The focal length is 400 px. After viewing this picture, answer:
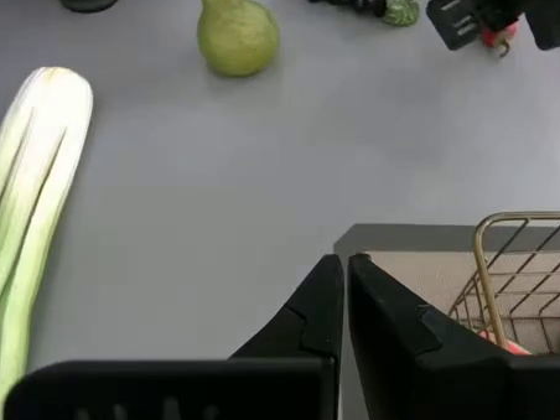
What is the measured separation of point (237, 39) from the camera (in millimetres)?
382

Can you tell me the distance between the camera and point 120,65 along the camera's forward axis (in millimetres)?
434

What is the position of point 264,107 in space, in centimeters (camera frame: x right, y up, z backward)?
(-1.5, 10.3, -40.9)

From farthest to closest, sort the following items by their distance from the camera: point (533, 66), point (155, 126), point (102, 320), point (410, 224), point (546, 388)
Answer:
point (533, 66), point (155, 126), point (410, 224), point (102, 320), point (546, 388)

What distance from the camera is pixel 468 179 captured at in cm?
36.9

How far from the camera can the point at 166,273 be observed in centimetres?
32.1

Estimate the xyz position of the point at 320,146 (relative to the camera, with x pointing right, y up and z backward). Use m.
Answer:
(0.039, 0.060, -0.385)

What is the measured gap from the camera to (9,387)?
0.875 ft

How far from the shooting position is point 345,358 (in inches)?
11.41

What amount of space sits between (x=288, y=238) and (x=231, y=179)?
77mm

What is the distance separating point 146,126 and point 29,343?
0.672 ft

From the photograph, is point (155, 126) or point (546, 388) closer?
point (546, 388)

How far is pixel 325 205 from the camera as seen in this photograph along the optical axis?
0.353 m

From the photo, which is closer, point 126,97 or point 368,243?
point 368,243

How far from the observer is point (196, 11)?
47.9 cm

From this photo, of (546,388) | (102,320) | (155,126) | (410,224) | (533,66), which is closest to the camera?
(546,388)

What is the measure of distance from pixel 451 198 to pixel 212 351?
242 mm

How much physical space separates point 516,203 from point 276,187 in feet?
0.727

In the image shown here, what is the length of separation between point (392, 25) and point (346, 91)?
131 mm

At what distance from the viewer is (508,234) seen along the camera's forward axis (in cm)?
34.1

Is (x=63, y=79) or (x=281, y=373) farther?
(x=63, y=79)

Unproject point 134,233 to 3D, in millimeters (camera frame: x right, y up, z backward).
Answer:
(-117, -19, -338)

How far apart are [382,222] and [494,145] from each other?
0.156 metres
